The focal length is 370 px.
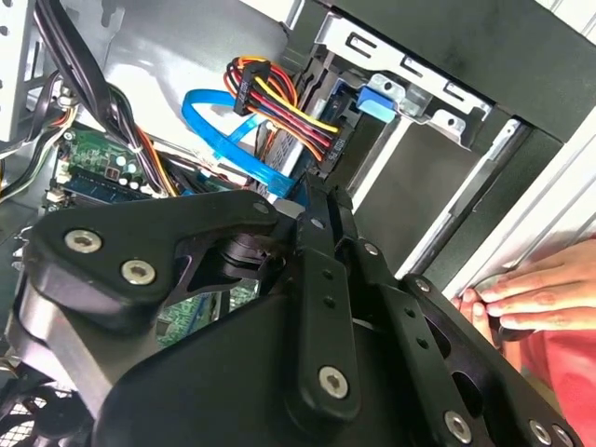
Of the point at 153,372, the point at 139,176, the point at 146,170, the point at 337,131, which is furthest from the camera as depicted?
the point at 139,176

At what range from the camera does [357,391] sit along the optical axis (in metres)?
0.066

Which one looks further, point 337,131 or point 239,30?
point 239,30

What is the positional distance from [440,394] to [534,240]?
42.3cm

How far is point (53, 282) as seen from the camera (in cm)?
6.6

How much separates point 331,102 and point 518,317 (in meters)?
0.354

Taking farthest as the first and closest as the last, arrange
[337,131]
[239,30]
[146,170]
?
1. [239,30]
2. [146,170]
3. [337,131]

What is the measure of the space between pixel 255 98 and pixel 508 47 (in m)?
0.106

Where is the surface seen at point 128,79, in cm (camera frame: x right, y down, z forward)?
(-13.5, -11.3, 29.4)

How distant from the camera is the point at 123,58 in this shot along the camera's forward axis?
0.286m

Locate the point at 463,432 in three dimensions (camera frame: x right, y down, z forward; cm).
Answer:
(3.0, 3.8, 6.5)

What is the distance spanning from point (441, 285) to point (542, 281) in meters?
0.258

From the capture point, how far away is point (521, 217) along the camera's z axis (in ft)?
1.310

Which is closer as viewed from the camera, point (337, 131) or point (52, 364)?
point (52, 364)

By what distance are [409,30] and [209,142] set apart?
9.2 centimetres

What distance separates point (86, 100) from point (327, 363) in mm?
220

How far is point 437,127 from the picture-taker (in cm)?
17.7

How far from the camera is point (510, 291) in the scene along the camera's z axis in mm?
399

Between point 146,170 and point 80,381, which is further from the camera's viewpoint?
point 146,170

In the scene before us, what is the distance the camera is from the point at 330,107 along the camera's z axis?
0.173 metres

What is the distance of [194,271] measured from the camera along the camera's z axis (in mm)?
101

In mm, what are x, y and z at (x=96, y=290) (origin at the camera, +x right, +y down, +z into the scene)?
(-36, 12, 65)

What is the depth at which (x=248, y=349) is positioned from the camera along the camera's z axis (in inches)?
2.85
